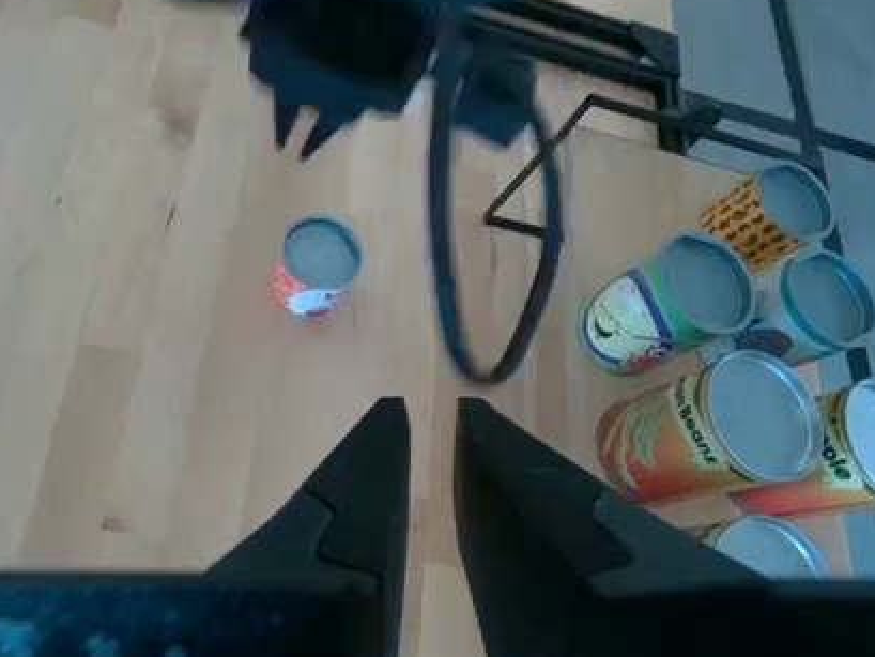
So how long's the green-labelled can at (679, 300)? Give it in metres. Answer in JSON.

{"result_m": 0.102}

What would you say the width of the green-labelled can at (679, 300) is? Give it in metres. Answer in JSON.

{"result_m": 0.057}

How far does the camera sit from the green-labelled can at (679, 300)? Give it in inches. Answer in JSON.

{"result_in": 15.1}

